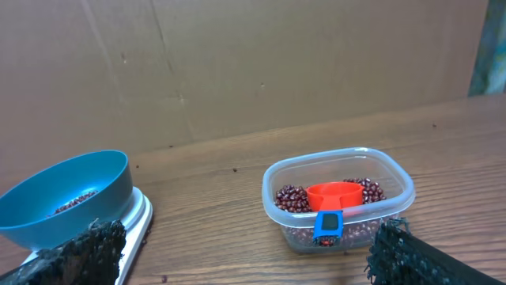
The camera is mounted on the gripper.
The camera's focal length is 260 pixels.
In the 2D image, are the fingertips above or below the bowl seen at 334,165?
below

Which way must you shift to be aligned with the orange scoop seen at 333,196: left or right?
right

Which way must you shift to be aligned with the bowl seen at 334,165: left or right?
right

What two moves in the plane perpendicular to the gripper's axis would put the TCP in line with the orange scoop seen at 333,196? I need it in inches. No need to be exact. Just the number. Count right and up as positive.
(3, -4)

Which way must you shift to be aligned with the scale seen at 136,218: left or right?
left

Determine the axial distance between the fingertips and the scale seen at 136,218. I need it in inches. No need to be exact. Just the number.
8

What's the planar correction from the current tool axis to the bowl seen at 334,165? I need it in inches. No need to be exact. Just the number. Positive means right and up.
(4, -4)

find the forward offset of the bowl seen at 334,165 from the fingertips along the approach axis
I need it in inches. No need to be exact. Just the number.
9

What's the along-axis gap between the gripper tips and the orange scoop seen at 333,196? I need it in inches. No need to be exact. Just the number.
6

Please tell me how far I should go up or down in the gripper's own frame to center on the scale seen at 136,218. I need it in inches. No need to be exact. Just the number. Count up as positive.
-7

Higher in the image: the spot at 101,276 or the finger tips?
the finger tips

